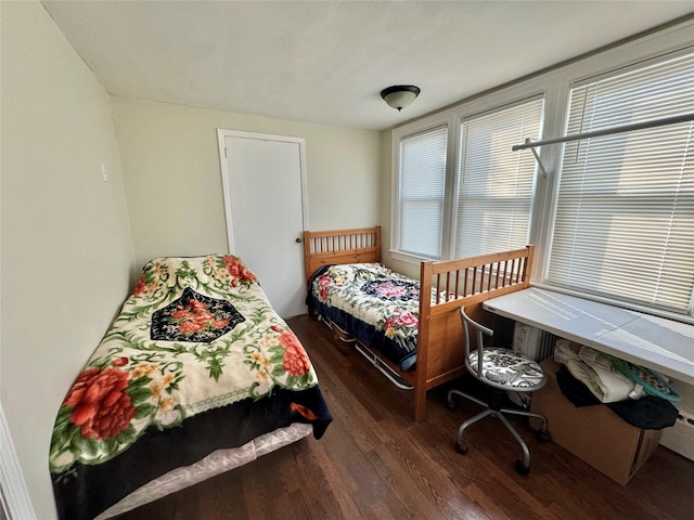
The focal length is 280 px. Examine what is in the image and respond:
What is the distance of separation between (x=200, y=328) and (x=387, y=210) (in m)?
2.53

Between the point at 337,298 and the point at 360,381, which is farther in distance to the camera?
the point at 337,298

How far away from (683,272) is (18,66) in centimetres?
311

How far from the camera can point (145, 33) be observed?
4.71 feet

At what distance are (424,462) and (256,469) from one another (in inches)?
34.5

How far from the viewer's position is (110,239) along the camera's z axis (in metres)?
1.83

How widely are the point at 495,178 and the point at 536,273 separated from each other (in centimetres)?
83

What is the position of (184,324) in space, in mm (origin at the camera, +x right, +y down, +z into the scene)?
(-1017, 405, 1764)

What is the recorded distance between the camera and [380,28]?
1.43 m

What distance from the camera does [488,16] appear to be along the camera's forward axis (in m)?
1.36

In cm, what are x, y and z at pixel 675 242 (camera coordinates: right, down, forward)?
(174, -10, 149)

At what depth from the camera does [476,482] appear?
1361 mm

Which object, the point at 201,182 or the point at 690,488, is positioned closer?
the point at 690,488

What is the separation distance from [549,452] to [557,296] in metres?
0.95

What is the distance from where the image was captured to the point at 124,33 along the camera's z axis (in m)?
1.44

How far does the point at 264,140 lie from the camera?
9.23 feet

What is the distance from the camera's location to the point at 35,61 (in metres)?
1.15

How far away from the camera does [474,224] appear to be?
2529 millimetres

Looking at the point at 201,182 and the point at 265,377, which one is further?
the point at 201,182

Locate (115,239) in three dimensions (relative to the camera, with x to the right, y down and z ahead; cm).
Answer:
(-161, -14, 195)

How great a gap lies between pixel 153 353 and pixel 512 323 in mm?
2318

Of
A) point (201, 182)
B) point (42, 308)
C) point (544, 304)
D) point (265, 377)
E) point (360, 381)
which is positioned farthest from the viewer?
point (201, 182)

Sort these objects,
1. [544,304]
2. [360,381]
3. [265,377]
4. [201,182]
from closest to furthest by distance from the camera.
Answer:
[265,377] → [544,304] → [360,381] → [201,182]
